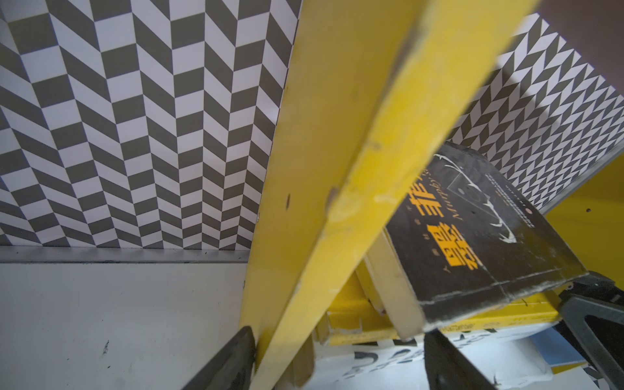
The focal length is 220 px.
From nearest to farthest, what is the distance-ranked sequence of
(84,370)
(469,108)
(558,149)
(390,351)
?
1. (390,351)
2. (84,370)
3. (469,108)
4. (558,149)

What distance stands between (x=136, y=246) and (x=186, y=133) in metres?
0.211

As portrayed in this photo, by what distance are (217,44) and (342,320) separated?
0.259m

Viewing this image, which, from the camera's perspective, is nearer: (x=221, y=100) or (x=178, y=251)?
(x=221, y=100)

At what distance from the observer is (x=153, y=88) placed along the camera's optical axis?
0.225 m

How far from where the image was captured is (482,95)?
0.333 metres

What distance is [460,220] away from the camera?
0.135m

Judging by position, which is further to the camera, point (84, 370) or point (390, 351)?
point (84, 370)

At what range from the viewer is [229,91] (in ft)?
0.803

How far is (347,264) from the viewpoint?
0.060 metres

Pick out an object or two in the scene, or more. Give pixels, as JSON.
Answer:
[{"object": "yellow book", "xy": [489, 315]}]

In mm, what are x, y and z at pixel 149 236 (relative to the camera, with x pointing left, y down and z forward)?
(276, 45, 339)

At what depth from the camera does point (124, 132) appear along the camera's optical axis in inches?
9.56

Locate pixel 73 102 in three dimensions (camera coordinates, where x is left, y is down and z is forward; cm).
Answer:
(25.0, -9.6, 21.5)

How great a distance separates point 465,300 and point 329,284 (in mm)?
68

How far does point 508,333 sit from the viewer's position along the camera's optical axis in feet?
0.578

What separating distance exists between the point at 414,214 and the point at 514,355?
0.610ft

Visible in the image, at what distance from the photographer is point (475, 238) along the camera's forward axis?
0.421ft
